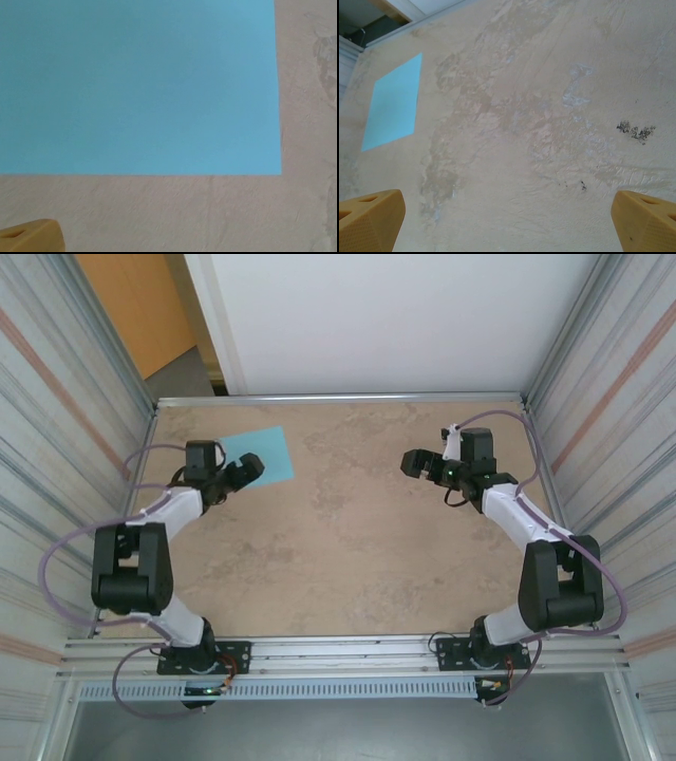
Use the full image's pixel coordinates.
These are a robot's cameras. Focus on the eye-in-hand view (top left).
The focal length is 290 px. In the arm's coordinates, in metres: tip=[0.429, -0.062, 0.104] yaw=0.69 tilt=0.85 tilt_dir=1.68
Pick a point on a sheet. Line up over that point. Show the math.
Sheet: pixel (129, 58)
Where the gripper would land: (124, 210)
Error right in the picture ≈ -0.003 m
Error up in the picture ≈ 0.091 m
Picture right, in the arm's axes = (cos(yaw), sin(yaw)) = (cos(0.69), sin(0.69)) = (0.771, 0.637)
Picture up, in the arm's axes = (-sin(yaw), cos(yaw)) = (-0.637, 0.771)
Move = error right × picture right + error up × picture up = -0.003 × (0.771, 0.637) + 0.091 × (-0.637, 0.771) = (-0.060, 0.068) m
Goal = tip + move = (0.429, -0.062) + (-0.060, 0.068) = (0.369, 0.006) m
Distance to move = √((-0.060)² + 0.068²) = 0.091 m
Lined up already (within 0.02 m)? 0.091 ≥ 0.02, so no
